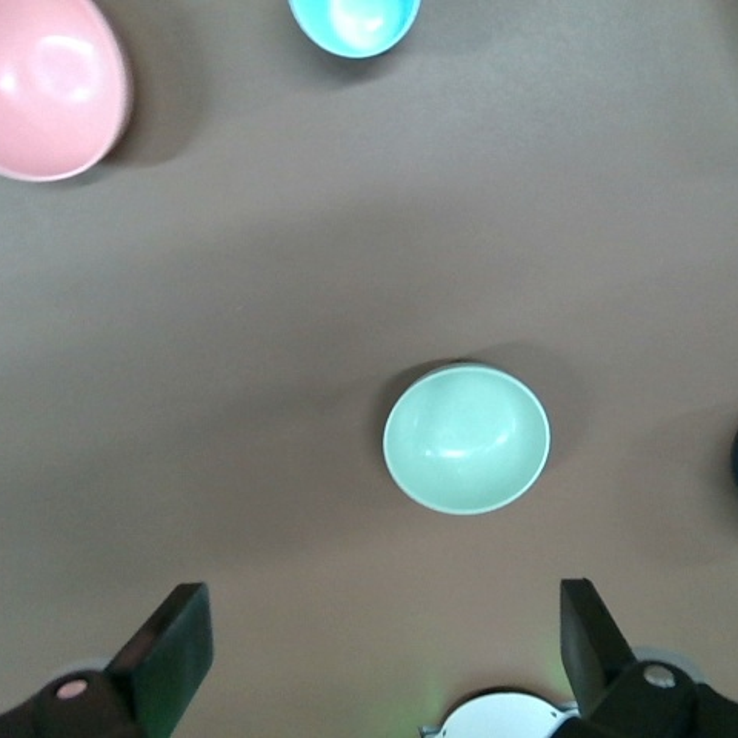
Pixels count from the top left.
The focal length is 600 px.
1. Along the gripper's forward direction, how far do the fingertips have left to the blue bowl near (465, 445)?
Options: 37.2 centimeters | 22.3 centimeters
37.2 centimeters
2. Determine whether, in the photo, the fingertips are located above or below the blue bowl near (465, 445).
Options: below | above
below
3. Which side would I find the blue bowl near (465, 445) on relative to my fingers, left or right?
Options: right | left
right
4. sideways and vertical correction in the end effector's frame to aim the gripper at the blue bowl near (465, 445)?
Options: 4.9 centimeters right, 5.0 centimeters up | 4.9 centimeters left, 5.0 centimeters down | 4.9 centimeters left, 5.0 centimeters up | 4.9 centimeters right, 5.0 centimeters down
4.9 centimeters right, 5.0 centimeters down
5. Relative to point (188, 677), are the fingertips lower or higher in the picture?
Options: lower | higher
higher
